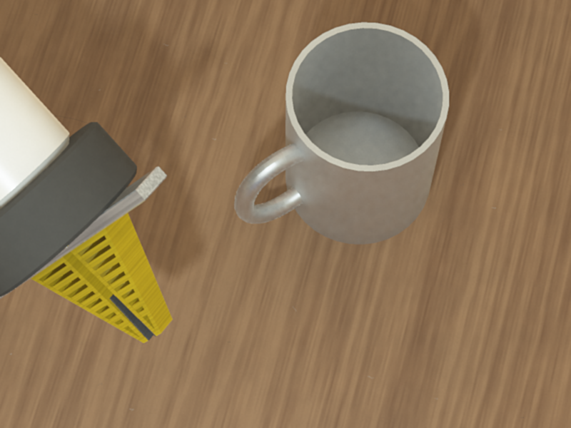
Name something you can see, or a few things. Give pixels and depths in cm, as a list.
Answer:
- mug [357, 121]: 89.2 cm

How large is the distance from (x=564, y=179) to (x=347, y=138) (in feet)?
0.390

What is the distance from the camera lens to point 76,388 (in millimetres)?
844

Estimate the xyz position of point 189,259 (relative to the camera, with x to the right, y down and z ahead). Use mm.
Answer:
(-51, 24, 869)

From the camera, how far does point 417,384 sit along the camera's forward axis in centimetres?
84.5

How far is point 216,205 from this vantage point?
0.880 m

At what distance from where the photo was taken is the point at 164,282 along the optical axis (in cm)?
86.4

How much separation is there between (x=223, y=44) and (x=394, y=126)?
4.21 inches

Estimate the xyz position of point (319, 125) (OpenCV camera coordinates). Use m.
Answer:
(0.018, -0.048, 0.892)

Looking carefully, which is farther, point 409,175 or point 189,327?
point 189,327

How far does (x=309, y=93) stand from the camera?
2.766ft

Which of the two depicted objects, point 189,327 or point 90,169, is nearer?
point 90,169

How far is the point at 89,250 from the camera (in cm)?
70.5

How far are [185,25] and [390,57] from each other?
5.69 inches

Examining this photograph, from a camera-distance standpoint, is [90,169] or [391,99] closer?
[90,169]

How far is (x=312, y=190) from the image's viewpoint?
825 millimetres

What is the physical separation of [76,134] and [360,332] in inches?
8.25

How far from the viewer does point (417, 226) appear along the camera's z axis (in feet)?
2.873
